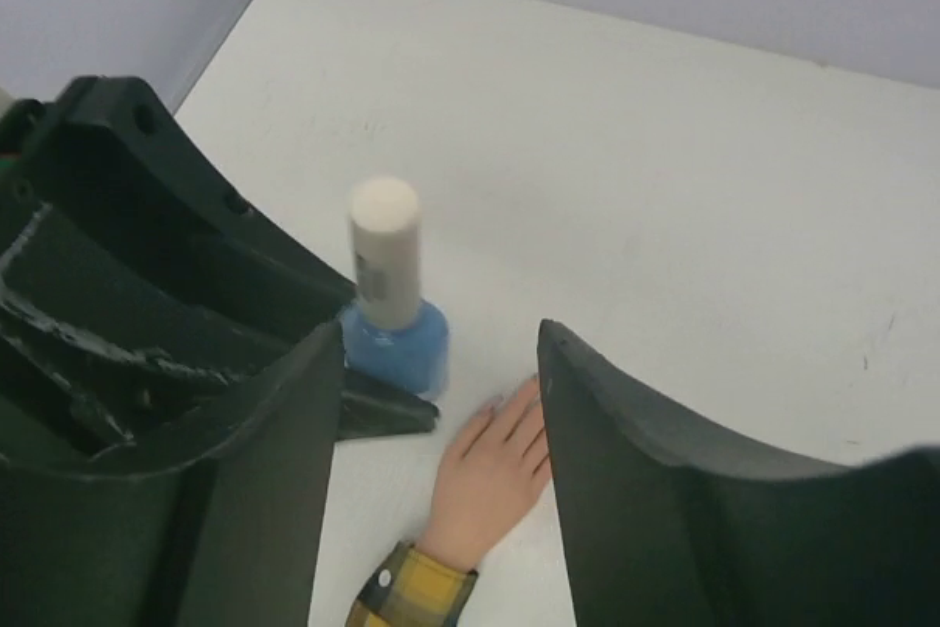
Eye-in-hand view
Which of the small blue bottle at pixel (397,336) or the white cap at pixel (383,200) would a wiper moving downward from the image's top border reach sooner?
the white cap
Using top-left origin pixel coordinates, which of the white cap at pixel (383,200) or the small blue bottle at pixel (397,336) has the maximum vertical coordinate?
the small blue bottle
